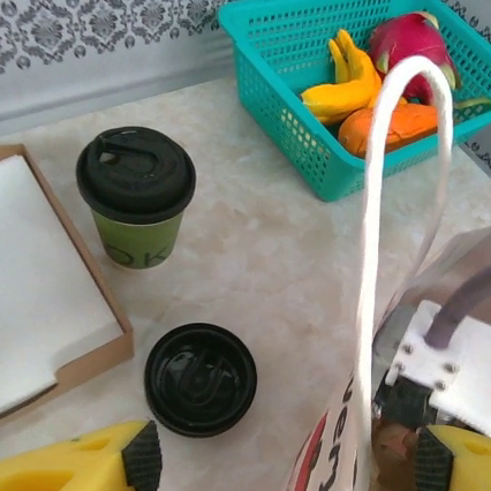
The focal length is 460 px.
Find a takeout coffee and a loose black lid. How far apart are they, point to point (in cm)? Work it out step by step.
Takeout coffee: pixel (136, 196), depth ≈ 32.4 cm
Loose black lid: pixel (201, 378), depth ≈ 37.4 cm
Gap in the image plane ≈ 14.6 cm
Depth gap = 37.4 - 32.4 = 5.0 cm
Distance = √(gap in the image plane² + depth gap²) = √(14.6² + 5.0²) = 15.4 cm
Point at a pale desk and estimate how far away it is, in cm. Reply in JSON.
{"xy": [258, 254], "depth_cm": 47.5}
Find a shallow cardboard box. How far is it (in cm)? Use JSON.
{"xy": [89, 261], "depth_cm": 37.5}
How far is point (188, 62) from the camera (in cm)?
59.8
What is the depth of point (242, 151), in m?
0.540
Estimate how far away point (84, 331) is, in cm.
36.0
